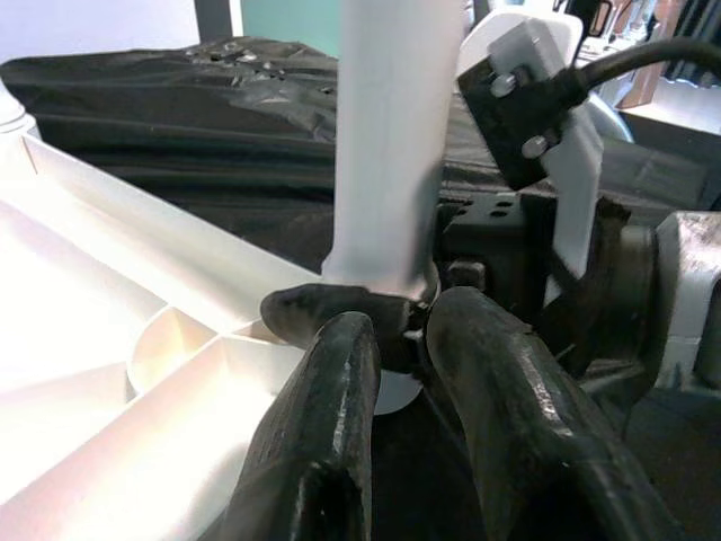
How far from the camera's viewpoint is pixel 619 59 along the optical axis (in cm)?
11.7

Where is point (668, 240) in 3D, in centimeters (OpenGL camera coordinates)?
(8.9, 0.9, -13.2)

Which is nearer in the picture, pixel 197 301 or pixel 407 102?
pixel 407 102

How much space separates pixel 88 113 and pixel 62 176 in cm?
11.5

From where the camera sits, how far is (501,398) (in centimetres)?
6.4

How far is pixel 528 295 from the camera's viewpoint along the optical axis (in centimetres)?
14.1

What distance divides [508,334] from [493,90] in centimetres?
7.6

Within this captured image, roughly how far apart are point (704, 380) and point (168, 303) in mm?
192

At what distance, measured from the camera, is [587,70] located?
0.377ft

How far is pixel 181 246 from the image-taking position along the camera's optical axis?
0.721 feet

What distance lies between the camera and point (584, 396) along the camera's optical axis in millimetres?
62

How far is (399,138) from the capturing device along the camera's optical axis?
129 millimetres

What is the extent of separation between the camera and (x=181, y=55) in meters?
0.523

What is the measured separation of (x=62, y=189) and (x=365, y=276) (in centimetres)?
22.8

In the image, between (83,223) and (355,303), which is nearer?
(355,303)

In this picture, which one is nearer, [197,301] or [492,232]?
[492,232]

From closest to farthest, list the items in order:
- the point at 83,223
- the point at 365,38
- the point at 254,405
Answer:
the point at 365,38
the point at 254,405
the point at 83,223

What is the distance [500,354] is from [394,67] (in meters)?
0.084

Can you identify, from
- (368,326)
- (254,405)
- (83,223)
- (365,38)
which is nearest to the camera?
(368,326)

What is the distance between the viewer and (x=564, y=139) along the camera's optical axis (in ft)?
0.395

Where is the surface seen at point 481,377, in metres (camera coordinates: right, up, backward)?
(0.018, -0.017, -0.070)

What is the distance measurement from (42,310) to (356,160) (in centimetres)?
15.8

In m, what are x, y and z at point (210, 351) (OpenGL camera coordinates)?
(-0.053, -0.028, -0.155)
